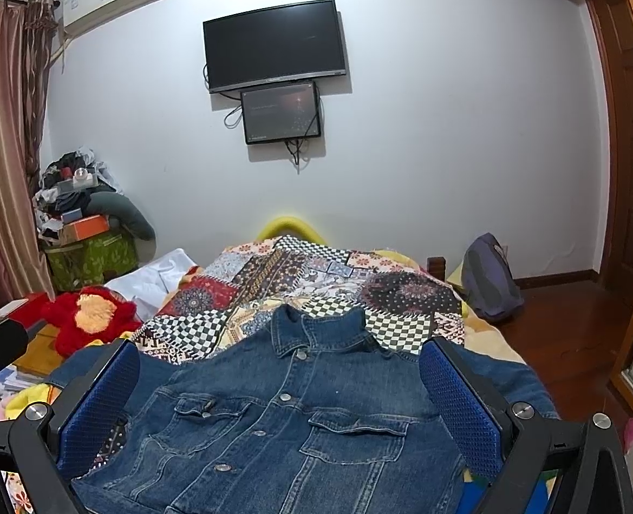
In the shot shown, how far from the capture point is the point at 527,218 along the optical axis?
1729 millimetres

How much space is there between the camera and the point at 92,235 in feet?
5.008

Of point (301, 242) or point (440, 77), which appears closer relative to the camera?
point (301, 242)

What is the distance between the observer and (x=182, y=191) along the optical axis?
72.56 inches

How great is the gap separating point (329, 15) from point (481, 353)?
167.1 cm

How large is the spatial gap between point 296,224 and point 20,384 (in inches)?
59.96

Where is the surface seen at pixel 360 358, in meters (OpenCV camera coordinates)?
(0.081, 0.181, 0.572)

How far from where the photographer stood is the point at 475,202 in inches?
68.06

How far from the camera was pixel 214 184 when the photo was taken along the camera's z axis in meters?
1.819

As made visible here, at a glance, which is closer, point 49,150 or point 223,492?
point 223,492

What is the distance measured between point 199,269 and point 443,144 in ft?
4.571

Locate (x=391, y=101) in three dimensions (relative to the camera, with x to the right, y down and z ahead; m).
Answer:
(0.415, -0.808, 1.594)

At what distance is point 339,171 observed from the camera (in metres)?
1.745

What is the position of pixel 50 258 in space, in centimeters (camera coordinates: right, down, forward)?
(-155.7, 2.8, 150.7)

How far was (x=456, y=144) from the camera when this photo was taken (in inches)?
64.41

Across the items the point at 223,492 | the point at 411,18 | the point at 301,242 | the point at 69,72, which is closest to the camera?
the point at 223,492

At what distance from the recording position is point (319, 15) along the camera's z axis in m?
1.401

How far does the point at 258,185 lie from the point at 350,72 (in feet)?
2.652

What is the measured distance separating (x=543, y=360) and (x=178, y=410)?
4.965 ft

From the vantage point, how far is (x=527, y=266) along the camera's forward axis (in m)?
1.825

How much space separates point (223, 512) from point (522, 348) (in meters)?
1.567

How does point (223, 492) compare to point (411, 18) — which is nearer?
point (223, 492)

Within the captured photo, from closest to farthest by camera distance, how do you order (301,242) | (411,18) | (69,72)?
(301,242) → (411,18) → (69,72)
